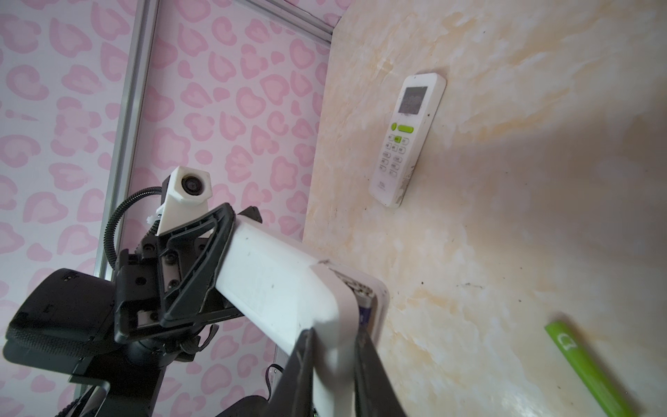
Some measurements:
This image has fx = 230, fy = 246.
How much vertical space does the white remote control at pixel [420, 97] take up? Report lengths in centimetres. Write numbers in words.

Two centimetres

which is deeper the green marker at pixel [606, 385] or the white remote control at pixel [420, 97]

The white remote control

